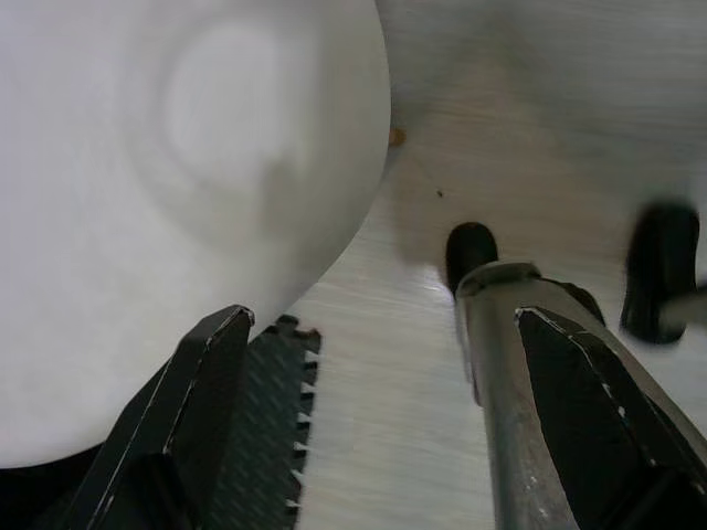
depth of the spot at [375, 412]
About 68.5 centimeters.
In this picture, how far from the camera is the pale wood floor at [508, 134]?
About 55.7 centimeters.
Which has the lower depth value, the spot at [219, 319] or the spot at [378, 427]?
The spot at [219, 319].
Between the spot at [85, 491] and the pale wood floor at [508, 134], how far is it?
About 57.8 centimeters.
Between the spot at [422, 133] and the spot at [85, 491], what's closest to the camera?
The spot at [85, 491].
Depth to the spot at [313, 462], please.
About 72.0 centimeters.
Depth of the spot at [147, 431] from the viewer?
About 6.8 centimeters.
